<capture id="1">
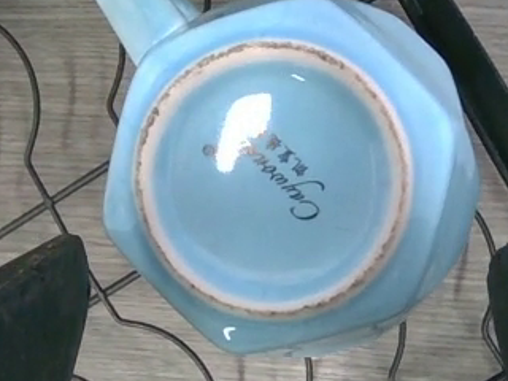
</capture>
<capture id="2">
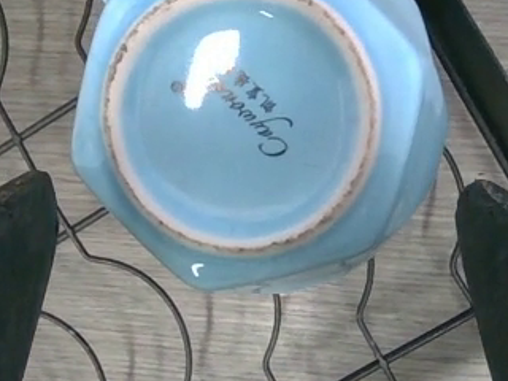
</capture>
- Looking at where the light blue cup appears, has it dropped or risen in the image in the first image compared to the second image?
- dropped
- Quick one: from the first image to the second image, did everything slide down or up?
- up
